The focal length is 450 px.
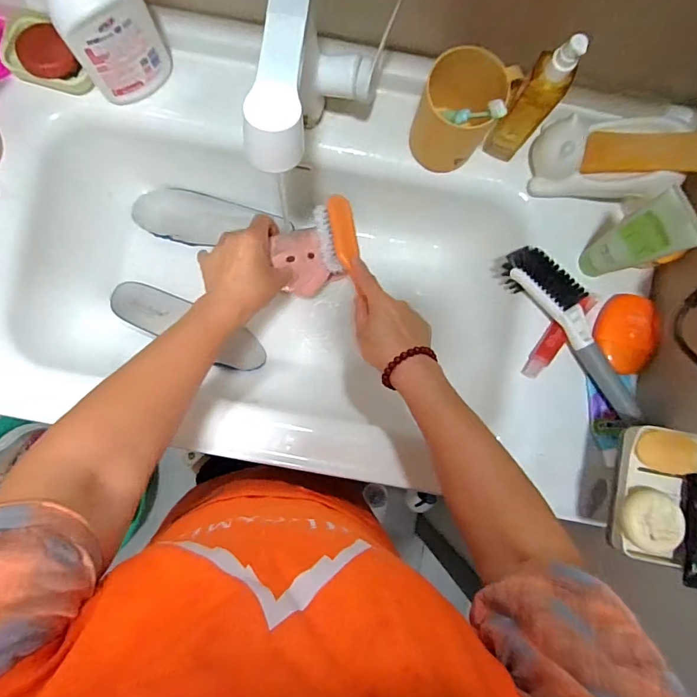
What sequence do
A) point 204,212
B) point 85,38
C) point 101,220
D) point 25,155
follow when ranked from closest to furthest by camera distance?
point 85,38, point 25,155, point 101,220, point 204,212

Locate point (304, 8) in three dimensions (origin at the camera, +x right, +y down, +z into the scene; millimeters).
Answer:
(-37, -262, 369)

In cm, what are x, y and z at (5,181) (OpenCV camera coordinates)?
(-44.1, -21.2, 56.2)

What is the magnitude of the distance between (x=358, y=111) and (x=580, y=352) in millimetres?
389

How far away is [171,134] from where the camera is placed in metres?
0.670

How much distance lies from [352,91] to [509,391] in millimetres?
383

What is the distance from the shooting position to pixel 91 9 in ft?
1.471

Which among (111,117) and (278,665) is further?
(111,117)

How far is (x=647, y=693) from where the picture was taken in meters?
0.227

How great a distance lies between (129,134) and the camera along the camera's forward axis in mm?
633

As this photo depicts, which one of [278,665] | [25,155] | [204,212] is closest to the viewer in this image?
[278,665]

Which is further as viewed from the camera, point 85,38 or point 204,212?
point 204,212

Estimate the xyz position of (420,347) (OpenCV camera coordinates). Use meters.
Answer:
(0.073, 0.001, 0.479)

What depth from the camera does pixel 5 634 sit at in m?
0.179

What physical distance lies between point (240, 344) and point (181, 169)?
0.291 meters

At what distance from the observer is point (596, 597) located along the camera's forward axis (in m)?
0.294

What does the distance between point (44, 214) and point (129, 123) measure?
170 millimetres

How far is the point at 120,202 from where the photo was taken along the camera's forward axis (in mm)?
668

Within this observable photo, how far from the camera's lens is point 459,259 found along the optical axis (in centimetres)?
65.8

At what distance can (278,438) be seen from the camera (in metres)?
0.555

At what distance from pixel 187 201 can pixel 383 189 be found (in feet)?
1.030

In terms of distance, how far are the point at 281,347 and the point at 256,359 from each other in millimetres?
44

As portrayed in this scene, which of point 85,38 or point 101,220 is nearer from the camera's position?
point 85,38
